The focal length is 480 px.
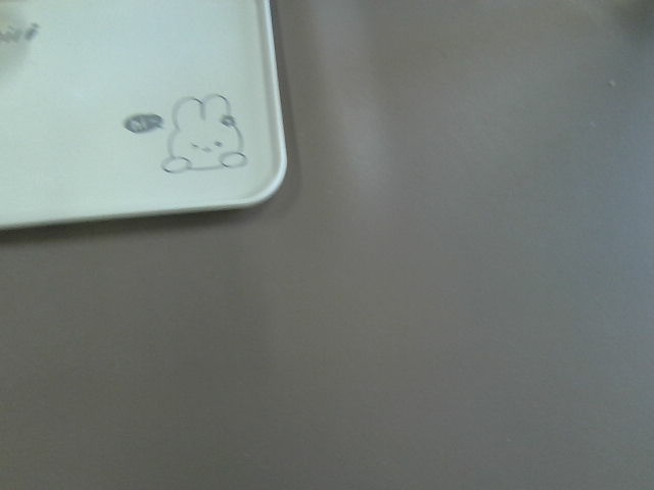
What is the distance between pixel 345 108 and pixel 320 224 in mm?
95

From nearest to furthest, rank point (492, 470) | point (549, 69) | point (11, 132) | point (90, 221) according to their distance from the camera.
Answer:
1. point (492, 470)
2. point (90, 221)
3. point (11, 132)
4. point (549, 69)

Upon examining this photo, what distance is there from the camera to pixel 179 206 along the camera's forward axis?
0.320 m

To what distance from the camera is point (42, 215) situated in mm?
319

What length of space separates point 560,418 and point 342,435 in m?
0.132

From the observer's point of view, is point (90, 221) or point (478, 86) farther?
point (478, 86)

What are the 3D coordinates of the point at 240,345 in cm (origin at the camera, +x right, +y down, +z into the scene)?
(-5.4, 6.1, 29.7)

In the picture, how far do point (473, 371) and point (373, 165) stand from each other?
15.4 centimetres

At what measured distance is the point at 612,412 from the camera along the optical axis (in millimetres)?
287

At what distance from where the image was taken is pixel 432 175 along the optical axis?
338 mm

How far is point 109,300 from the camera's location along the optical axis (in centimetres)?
30.4

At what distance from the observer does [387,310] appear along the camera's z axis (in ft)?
1.002

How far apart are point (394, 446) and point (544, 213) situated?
186mm

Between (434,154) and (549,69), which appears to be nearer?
(434,154)

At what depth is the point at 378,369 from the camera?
293 millimetres

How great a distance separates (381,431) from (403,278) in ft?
0.314

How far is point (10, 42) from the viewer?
1.207 ft

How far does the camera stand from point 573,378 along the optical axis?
29.4 centimetres

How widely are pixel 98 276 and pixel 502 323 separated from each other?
262 mm

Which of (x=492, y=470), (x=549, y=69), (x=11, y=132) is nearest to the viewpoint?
(x=492, y=470)

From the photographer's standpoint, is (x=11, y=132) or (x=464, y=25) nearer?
(x=11, y=132)

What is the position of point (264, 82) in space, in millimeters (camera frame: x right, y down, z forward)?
(-48, -125, 360)

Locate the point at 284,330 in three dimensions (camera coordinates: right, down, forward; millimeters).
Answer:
(-27, 52, 300)
